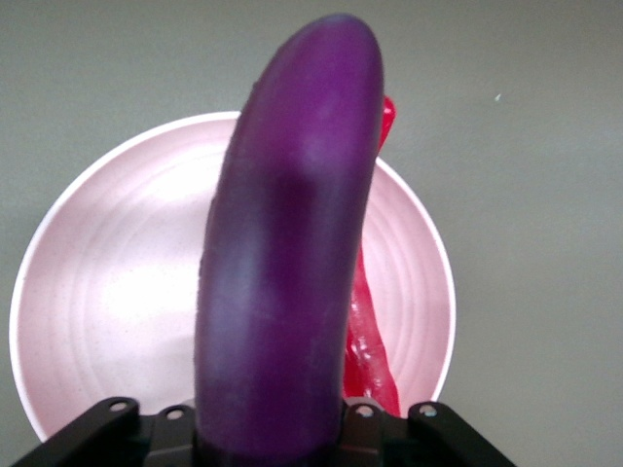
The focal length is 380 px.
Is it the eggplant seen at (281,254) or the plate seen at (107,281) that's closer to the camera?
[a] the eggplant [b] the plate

[a]

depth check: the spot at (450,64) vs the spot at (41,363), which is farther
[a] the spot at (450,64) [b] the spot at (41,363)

[a]

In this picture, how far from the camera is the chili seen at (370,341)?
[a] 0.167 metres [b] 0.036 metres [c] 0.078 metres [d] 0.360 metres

[a]

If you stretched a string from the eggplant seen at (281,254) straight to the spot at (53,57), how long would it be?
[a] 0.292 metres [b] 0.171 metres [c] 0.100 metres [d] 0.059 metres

[b]

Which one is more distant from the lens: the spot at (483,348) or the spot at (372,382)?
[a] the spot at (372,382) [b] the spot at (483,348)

[b]

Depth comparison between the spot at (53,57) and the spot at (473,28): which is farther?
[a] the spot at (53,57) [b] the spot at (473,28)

[b]

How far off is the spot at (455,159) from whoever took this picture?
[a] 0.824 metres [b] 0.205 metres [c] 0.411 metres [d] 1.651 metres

[b]

